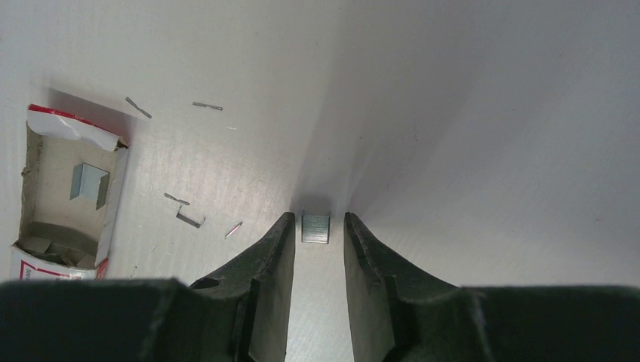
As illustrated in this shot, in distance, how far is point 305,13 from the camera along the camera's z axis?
0.120 meters

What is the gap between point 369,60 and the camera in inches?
4.91

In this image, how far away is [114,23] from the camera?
0.407 ft

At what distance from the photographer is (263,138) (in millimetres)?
138

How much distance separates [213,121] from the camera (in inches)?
5.38

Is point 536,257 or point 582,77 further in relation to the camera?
point 536,257

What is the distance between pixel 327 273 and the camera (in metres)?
0.163

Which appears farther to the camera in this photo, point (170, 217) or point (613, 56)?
point (170, 217)

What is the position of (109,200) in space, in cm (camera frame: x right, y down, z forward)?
(-9.8, 0.9, 14.7)

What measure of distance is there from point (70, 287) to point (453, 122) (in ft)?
0.431

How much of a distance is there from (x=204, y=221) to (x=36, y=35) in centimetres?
10.0

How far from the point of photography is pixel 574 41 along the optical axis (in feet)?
0.388

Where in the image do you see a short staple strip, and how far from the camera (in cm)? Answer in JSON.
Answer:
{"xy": [315, 228], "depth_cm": 15.3}

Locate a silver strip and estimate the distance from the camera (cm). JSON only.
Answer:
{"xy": [90, 183], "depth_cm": 15.0}

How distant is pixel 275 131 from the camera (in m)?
0.137

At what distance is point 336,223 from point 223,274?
0.079 meters

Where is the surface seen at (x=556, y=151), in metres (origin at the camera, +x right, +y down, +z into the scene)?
(0.097, -0.013, 0.134)

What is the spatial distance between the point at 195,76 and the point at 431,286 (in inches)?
4.57

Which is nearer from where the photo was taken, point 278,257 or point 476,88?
point 278,257
